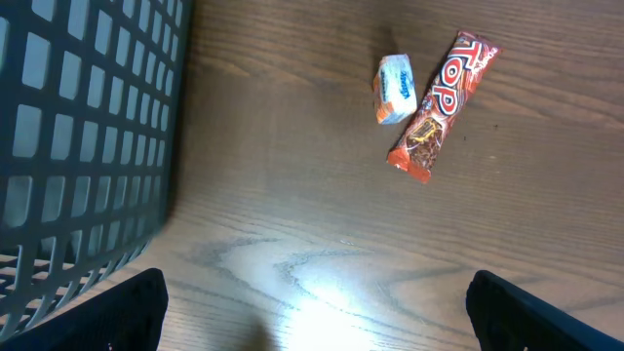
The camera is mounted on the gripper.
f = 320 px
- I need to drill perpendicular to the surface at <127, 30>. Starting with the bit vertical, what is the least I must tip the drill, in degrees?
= 83
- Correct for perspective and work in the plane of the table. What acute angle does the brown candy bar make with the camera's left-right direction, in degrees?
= 60
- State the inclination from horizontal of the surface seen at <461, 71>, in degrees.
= 6
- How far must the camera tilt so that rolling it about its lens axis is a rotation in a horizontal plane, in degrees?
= 3
